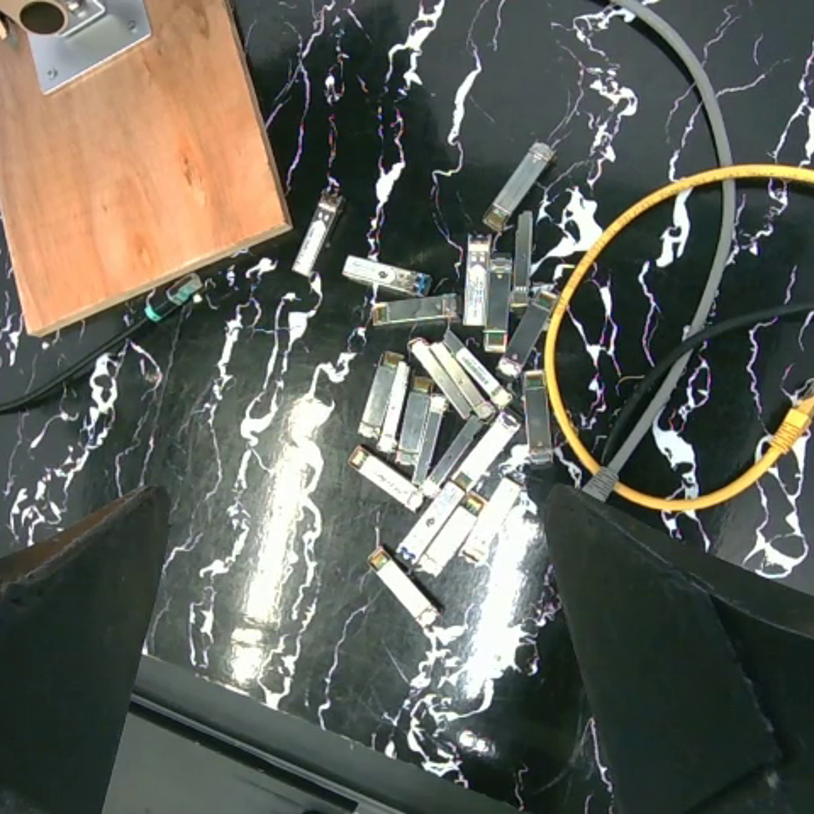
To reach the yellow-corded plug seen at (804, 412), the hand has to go right.
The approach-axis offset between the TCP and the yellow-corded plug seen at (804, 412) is 14 cm.
